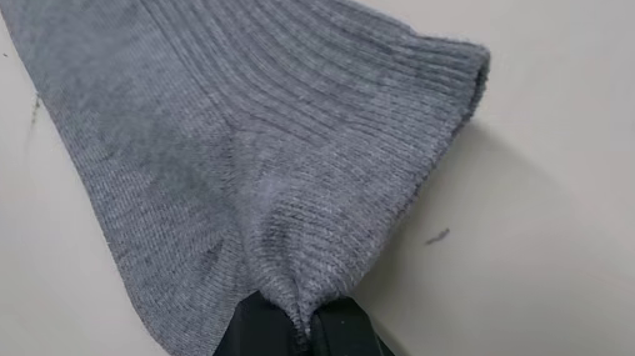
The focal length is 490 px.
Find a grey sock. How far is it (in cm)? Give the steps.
Location: (254, 123)
Endpoints: (80, 171), (401, 25)
Size in the image = √((401 - 80)² + (171 - 25)²) = 353 px
Actual size ≈ 8.1 cm
Distance = focal length · actual size / size in the image = 490 · 8.1 / 353 = 11.2 cm
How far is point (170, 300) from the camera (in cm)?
10.6
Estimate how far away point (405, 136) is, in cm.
9.0
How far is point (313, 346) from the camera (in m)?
0.07
